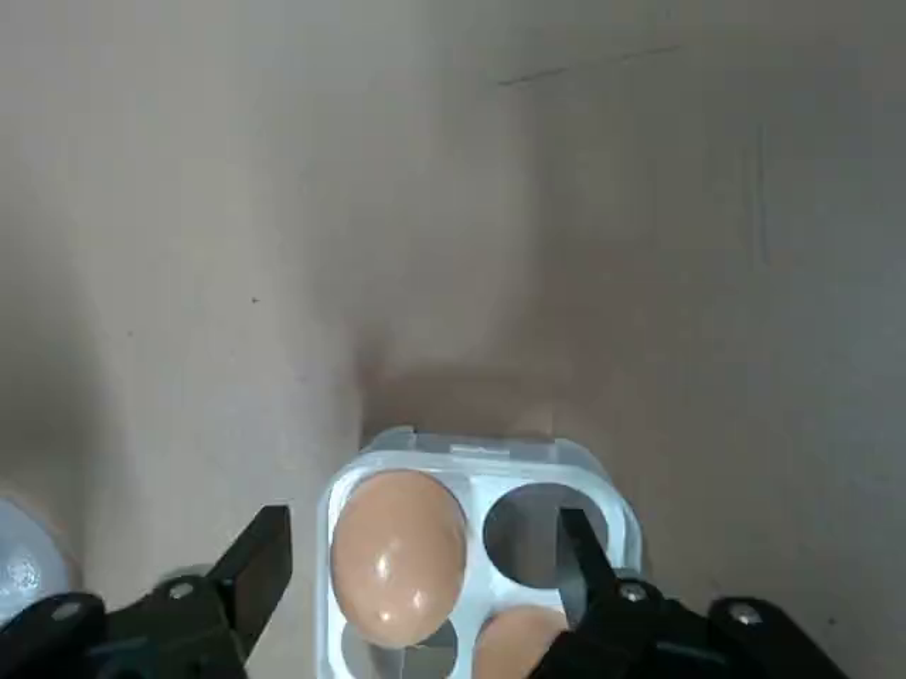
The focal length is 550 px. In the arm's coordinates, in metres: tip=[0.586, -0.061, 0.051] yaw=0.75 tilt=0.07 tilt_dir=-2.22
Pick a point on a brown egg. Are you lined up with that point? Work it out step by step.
Brown egg: at (398, 548)
Going straight down, the gripper lands at: (427, 519)
Error right in the image: about -0.008 m
Error up in the image: about -0.005 m
Image right, in the arm's axes = (cos(yaw), sin(yaw)) = (cos(0.75), sin(0.75)) = (0.732, 0.682)
Image up, in the arm's axes = (-sin(yaw), cos(yaw)) = (-0.682, 0.732)
Move = error right * image right + error up * image up = -0.008 * (0.732, 0.682) + (-0.005) * (-0.682, 0.732) = (-0.002, -0.009) m
Target = tip + move = (0.586, -0.061) + (-0.002, -0.009) = (0.584, -0.070) m
Distance to move = sqrt((-0.002)^2 + (-0.009)^2) = 0.009 m
Lined up (within 0.02 m)? 0.009 < 0.02, so yes
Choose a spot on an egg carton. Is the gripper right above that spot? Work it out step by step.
Egg carton: at (489, 473)
Going straight down, the gripper lands at: (427, 519)
Error right in the image: about 0.017 m
Error up in the image: about 0.010 m
Image right, in the arm's axes = (cos(yaw), sin(yaw)) = (cos(0.75), sin(0.75)) = (0.732, 0.682)
Image up, in the arm's axes = (-sin(yaw), cos(yaw)) = (-0.682, 0.732)
Move = error right * image right + error up * image up = 0.017 * (0.732, 0.682) + 0.010 * (-0.682, 0.732) = (0.006, 0.019) m
Target = tip + move = (0.586, -0.061) + (0.006, 0.019) = (0.592, -0.042) m
Distance to move = sqrt(0.006^2 + 0.019^2) = 0.01992 m
Lined up (within 0.02 m)? 0.01992 < 0.02, so yes
